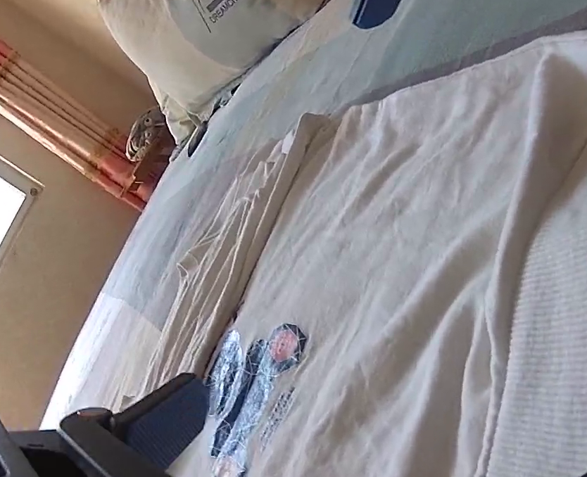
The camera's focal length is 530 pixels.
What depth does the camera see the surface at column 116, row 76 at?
around 2.525 m
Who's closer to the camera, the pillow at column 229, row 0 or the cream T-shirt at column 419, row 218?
the cream T-shirt
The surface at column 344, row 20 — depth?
around 0.639 m
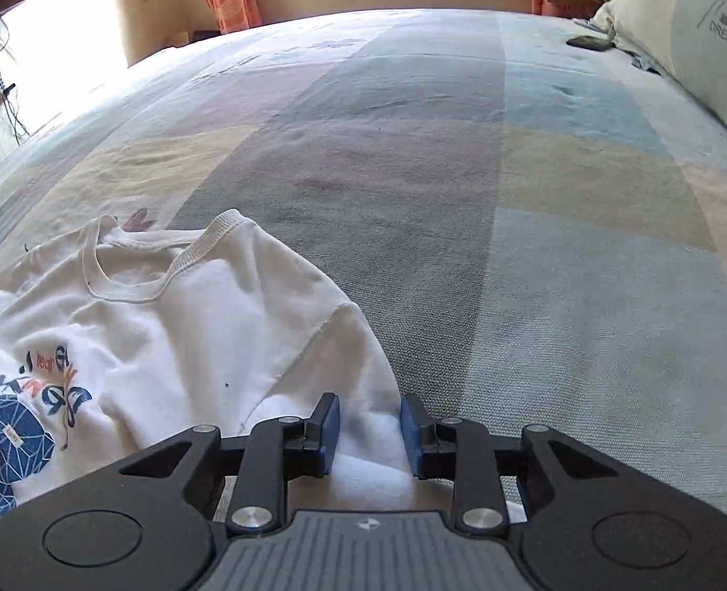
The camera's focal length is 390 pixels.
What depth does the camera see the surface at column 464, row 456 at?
around 0.075 m
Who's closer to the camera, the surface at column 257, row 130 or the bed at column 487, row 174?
the bed at column 487, row 174
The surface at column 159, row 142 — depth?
around 0.418 m
